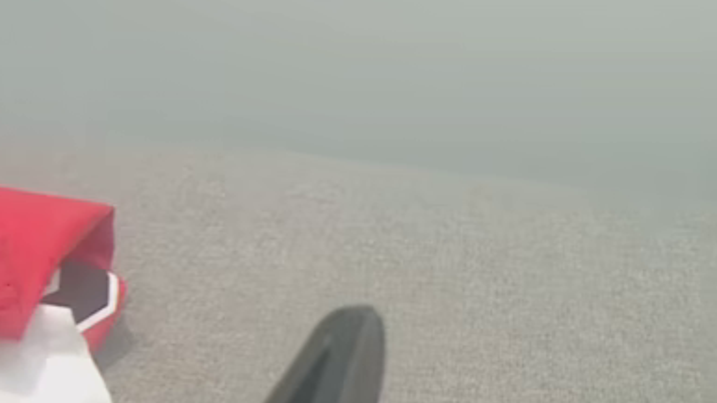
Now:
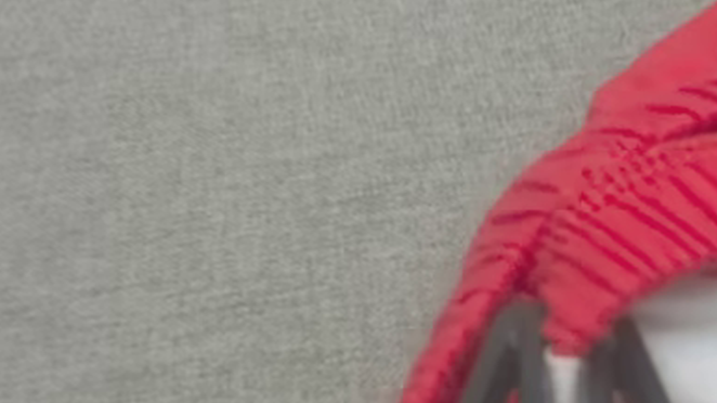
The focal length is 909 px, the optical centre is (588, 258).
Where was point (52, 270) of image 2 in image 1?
out of view
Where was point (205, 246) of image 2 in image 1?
out of view
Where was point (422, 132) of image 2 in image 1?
out of view
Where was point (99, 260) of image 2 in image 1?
out of view
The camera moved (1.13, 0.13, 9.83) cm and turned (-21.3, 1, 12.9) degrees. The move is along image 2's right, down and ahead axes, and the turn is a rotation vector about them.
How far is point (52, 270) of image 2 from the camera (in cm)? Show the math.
In image 1: out of view, so can't triangulate
Depth by eye ≈ 13.4 cm
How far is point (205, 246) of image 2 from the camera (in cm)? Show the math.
In image 1: out of view, so can't triangulate
Depth by eye ≈ 13.8 cm
